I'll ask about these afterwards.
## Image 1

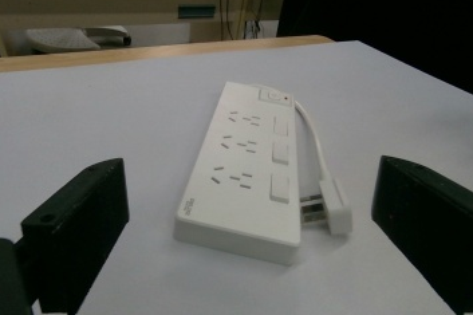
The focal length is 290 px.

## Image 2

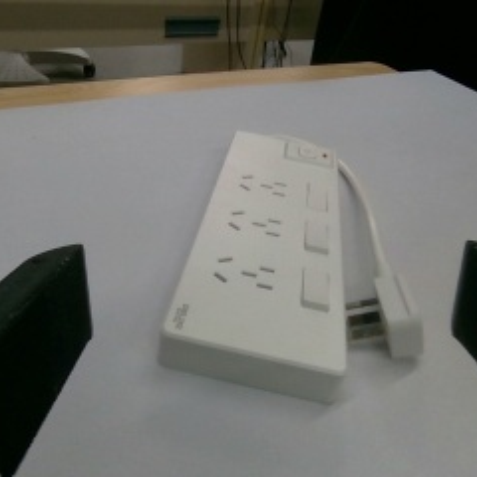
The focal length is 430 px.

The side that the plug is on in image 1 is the right.
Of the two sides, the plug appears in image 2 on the right.
